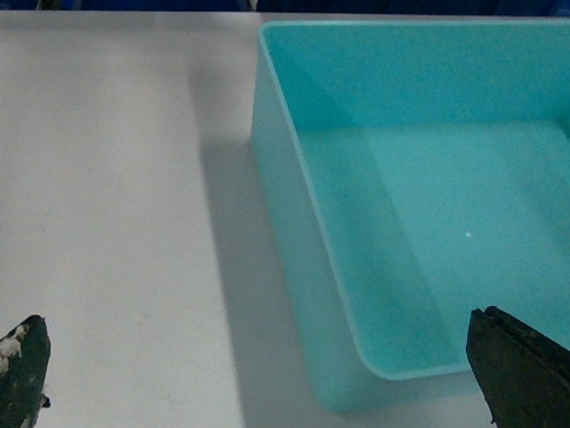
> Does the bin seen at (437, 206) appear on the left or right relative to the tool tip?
right
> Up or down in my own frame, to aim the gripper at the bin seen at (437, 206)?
down
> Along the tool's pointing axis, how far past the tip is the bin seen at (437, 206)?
0.266 meters
